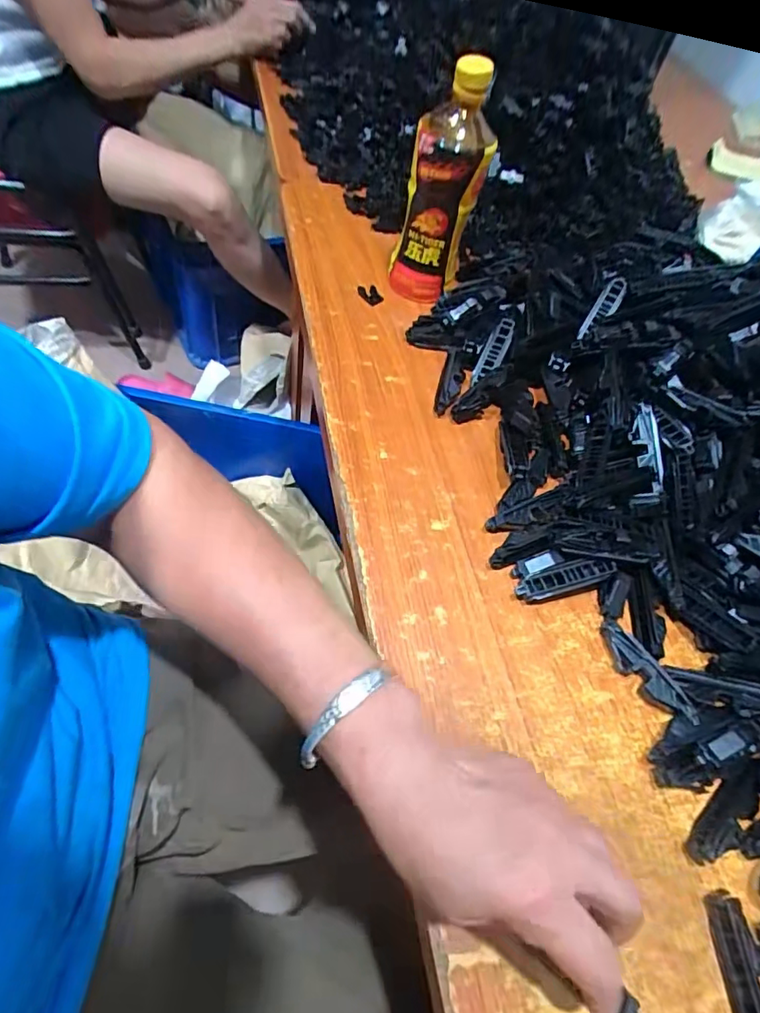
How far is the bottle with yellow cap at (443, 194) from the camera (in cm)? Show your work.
Opposite edges: (486, 56), (404, 298)
Real size: about 23.9 cm
Apparent size = sqrt((486 - 404)^2 + (298 - 56)^2) = 256 px
Focal length: about 520 px
Distance from the camera = focal length * real size / apparent size = 520 * 23.9 / 256 = 48.5 cm
